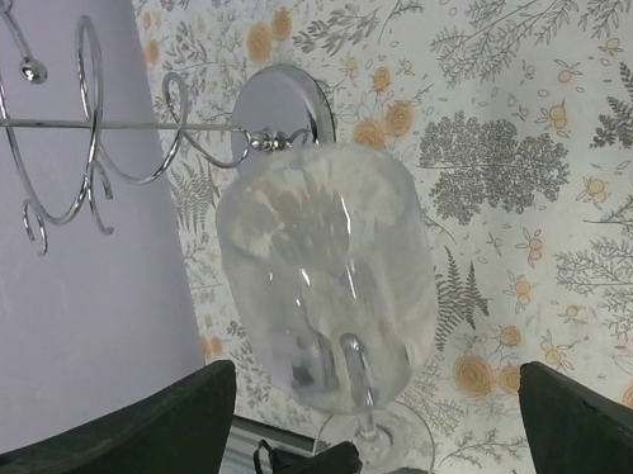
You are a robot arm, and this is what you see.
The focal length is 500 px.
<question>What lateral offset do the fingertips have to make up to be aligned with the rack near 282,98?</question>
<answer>It's 9.7 cm left.</answer>
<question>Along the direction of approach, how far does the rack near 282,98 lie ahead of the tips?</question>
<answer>About 39.9 cm, forward only.</answer>
